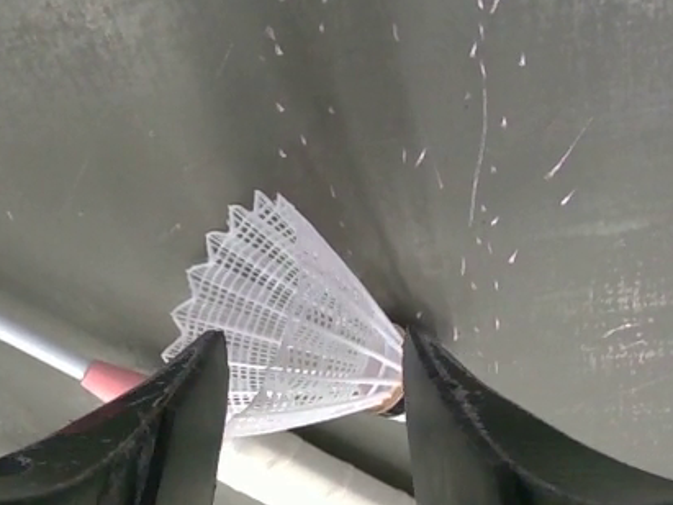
> Say the depth of the surface at column 539, row 414. I need it in millimetres.
218
> Say the depth of the surface at column 318, row 59. I need it in millimetres.
150
> Say the depth of the surface at column 496, row 481. I need it in millimetres.
72
> Say the depth of the surface at column 238, row 199. I need it in millimetres.
175
